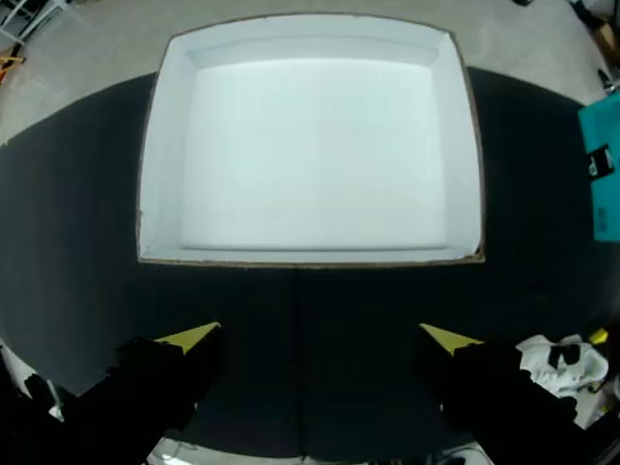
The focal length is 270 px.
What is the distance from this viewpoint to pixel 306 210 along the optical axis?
35.1 cm

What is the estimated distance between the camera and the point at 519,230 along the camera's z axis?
33.6cm

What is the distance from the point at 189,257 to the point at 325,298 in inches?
7.12

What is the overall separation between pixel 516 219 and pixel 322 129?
1.083 feet

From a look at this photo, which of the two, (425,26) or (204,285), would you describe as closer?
(425,26)

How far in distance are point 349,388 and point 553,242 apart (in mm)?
426

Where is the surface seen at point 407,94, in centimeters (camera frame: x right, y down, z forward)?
(14.1, -20.2, 34.1)

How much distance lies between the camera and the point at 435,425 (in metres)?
0.348

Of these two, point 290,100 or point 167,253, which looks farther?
point 290,100

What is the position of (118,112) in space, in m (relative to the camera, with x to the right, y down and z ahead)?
(-0.350, -0.214, 0.366)

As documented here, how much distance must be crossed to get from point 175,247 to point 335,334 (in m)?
0.251

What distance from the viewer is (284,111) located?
35.0 cm

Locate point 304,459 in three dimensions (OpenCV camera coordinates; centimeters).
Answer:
(-1.5, 40.9, 36.3)

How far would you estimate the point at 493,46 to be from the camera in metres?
0.352

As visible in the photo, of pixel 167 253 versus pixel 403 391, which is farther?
pixel 403 391

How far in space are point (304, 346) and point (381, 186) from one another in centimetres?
24.2

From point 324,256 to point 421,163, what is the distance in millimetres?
186

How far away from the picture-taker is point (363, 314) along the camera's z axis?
350 millimetres

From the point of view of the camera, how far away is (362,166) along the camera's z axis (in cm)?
34.7

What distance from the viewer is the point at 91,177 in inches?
14.55

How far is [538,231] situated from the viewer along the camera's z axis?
0.333 metres
